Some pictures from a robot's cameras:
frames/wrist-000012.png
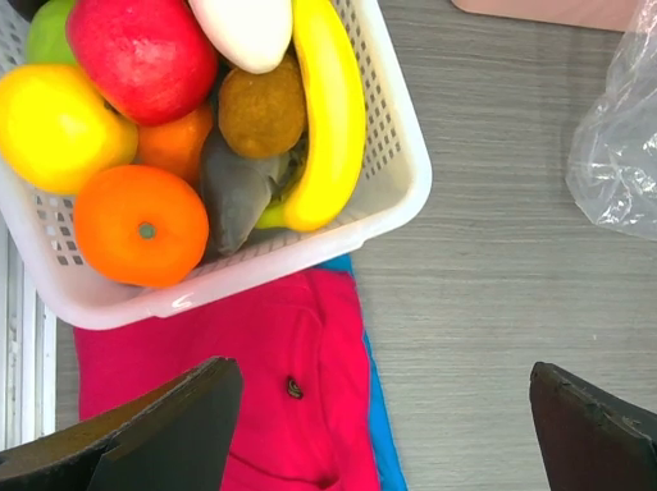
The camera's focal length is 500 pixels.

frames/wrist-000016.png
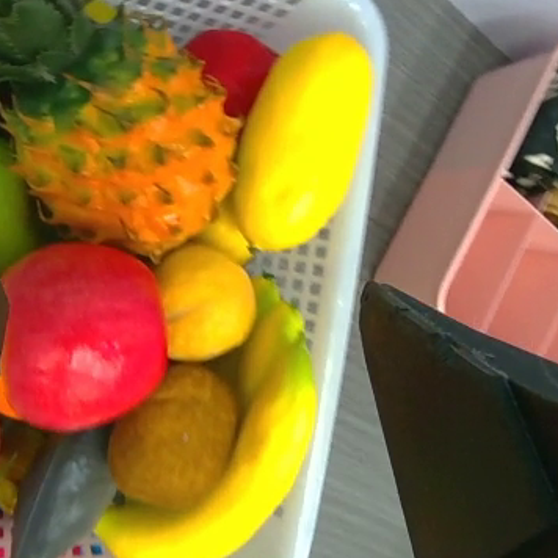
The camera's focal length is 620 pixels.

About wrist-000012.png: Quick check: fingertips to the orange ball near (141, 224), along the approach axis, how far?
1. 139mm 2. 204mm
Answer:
1. 139mm
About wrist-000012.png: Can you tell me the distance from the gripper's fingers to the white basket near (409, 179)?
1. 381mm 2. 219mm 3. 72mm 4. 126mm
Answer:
2. 219mm
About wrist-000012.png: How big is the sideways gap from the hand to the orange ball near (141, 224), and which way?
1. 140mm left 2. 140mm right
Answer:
1. 140mm left
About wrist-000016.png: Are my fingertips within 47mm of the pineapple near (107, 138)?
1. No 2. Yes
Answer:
1. No
